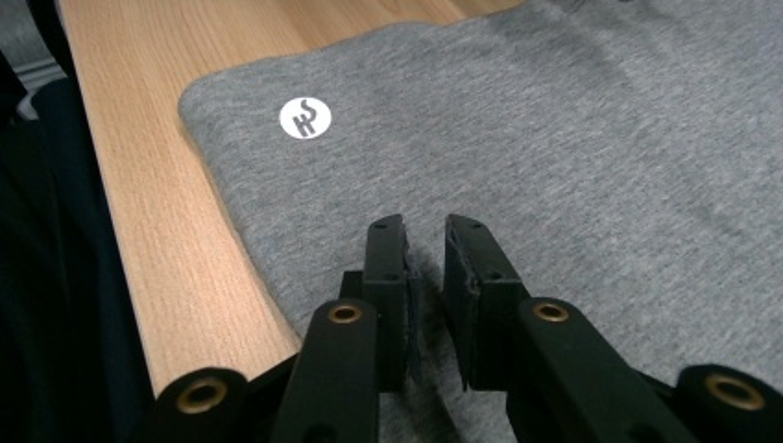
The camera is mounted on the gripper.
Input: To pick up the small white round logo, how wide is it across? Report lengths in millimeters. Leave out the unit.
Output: 21
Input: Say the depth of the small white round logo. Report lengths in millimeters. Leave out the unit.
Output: 160
